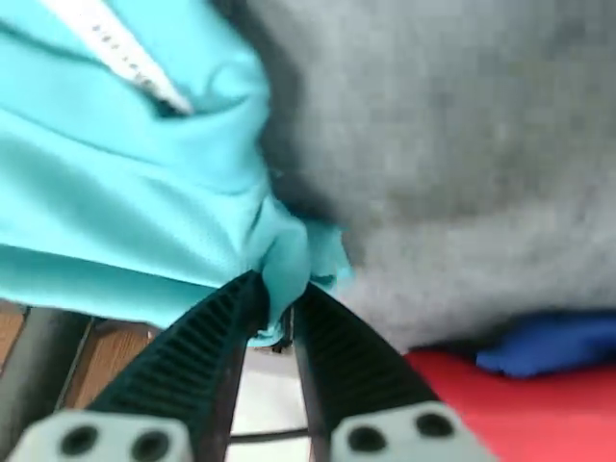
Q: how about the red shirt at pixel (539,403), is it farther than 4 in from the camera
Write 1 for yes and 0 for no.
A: 1
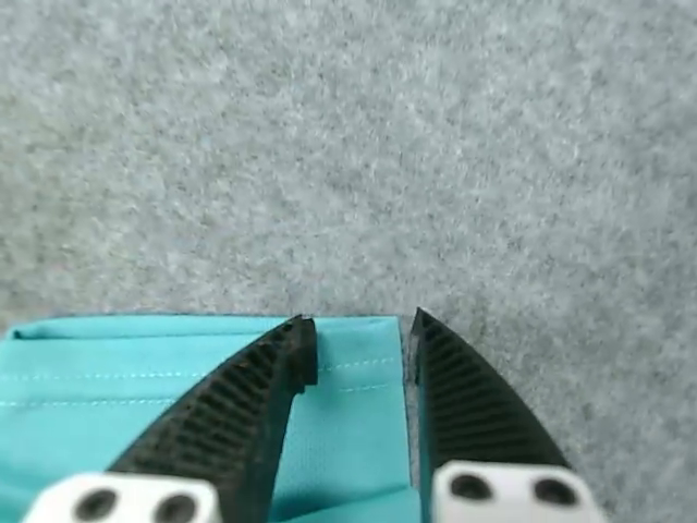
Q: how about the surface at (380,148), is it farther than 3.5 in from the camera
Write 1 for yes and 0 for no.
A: 1
